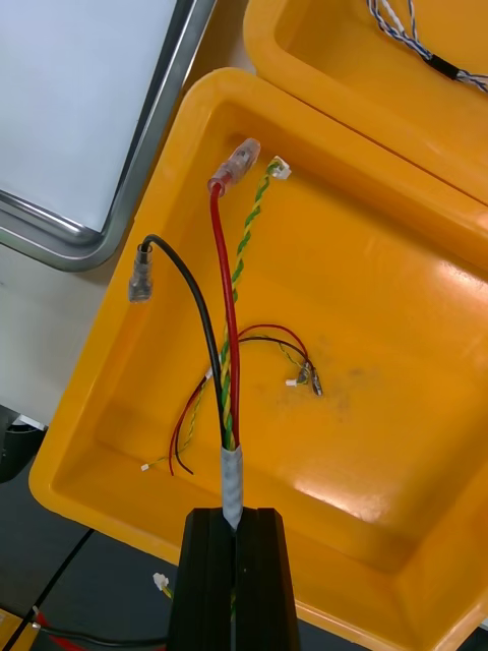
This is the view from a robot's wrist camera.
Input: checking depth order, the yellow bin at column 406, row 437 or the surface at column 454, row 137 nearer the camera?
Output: surface at column 454, row 137
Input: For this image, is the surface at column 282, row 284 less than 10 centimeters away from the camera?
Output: no
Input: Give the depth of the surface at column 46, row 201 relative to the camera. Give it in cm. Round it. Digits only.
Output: 29
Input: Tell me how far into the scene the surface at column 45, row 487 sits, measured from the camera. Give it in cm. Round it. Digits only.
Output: 28
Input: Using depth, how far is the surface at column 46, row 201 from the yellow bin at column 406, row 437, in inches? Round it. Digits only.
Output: 13
